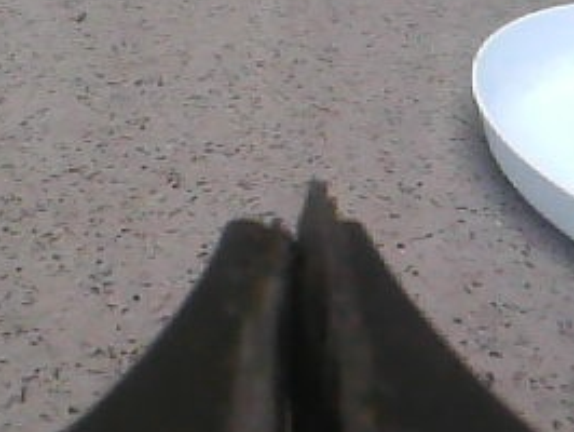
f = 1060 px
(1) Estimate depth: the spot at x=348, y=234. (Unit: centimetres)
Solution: 11.6 cm
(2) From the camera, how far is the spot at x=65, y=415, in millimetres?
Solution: 218 mm
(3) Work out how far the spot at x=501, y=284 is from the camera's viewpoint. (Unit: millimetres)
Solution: 266 mm
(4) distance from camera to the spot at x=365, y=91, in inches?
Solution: 13.9 in
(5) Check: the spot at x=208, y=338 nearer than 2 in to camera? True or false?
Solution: False
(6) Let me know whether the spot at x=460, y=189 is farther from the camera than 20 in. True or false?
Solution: False
